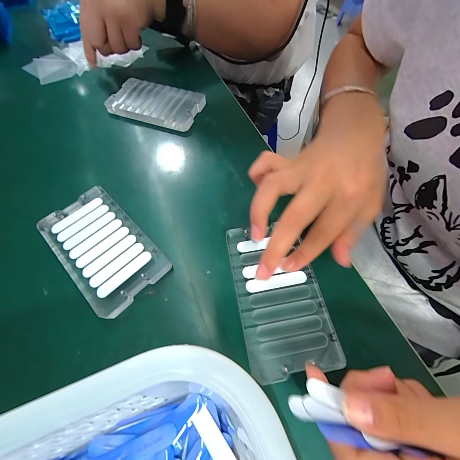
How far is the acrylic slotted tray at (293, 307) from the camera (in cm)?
18.0
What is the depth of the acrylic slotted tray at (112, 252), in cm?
20.3
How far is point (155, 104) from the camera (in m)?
0.289
